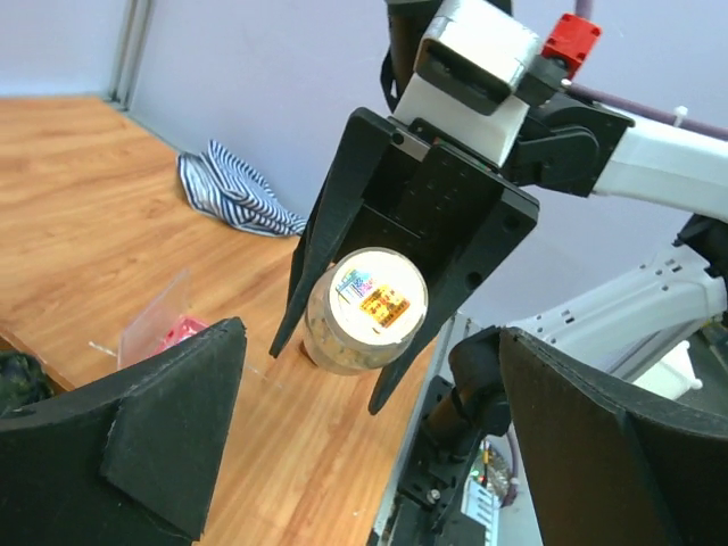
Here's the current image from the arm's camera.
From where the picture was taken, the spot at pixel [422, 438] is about 50.2 centimetres away.
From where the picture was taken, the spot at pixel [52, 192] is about 52.1 centimetres away.
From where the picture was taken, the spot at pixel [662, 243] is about 66.0 centimetres away.
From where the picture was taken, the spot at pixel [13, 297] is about 39.5 centimetres away.
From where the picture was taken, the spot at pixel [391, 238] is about 24.5 centimetres away.
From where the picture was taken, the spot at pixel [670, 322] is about 40.5 centimetres away.
